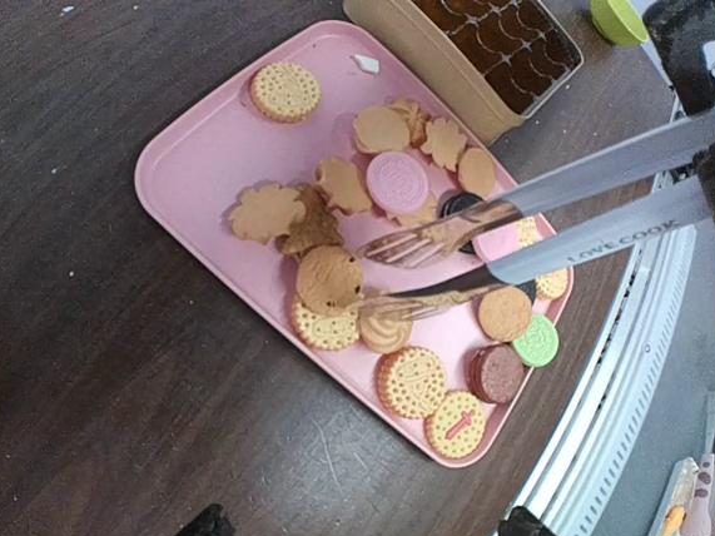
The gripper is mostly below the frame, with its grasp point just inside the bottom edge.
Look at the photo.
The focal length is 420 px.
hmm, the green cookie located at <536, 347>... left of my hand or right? right
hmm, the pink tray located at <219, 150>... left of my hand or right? left
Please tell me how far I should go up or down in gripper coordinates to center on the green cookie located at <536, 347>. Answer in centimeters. down 6.5 cm
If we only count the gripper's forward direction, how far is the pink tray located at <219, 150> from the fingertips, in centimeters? 20.0 cm
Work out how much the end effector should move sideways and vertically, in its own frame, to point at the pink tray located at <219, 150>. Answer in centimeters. left 9.4 cm and up 8.0 cm
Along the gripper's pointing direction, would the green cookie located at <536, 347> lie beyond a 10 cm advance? yes
